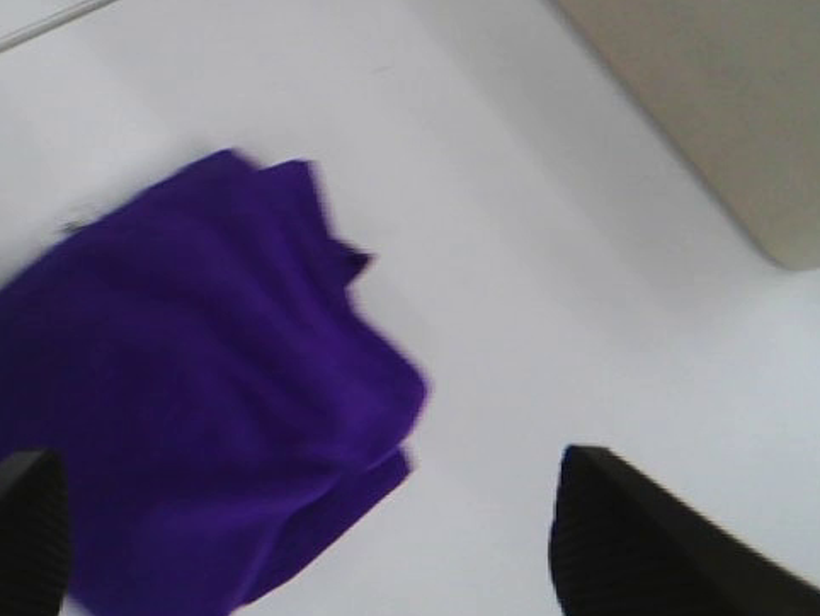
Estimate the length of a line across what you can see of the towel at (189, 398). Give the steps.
Actual size ≈ 15.6 cm
Edge pixels: (54, 245), (324, 550)
Apparent size = √((324 - 54)² + (550 - 245)²) = 407 px
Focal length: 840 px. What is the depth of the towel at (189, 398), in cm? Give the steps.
Depth = focal length × actual size / apparent size = 840 × 15.6 / 407 = 32.2 cm
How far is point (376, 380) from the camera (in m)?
0.339
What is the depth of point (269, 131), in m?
0.378
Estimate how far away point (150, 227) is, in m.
0.326
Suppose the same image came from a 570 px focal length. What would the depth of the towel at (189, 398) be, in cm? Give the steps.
Depth = focal length × actual size / apparent size = 570 × 15.6 / 407 = 21.8 cm
